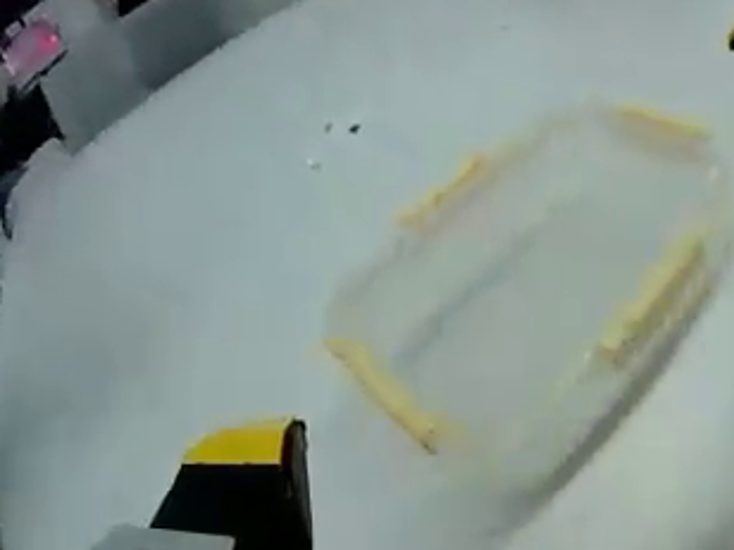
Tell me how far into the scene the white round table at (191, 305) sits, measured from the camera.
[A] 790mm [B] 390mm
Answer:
B
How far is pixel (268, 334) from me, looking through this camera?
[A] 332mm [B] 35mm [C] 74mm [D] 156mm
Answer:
A
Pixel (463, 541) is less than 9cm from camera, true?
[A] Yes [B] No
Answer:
B
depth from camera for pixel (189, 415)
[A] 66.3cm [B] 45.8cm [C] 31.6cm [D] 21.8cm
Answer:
C
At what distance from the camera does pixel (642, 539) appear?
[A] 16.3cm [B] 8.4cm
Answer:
A
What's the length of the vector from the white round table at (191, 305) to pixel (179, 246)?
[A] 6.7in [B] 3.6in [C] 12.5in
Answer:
B
